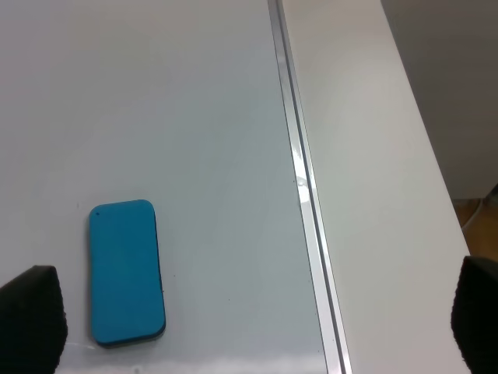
the eraser left-right offset: 3.7 inches to the left.
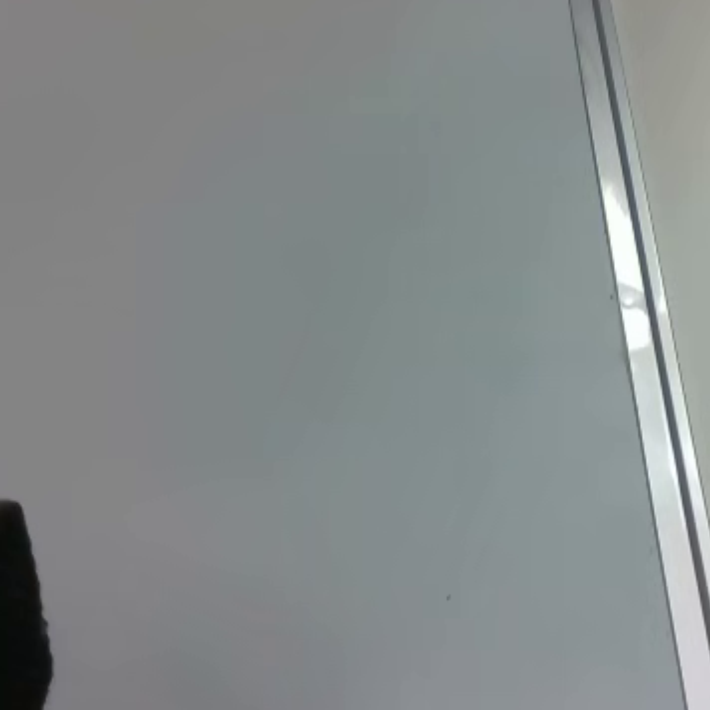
the silver frame strip seen at (639, 322) left-right offset: 2.1 inches to the right.
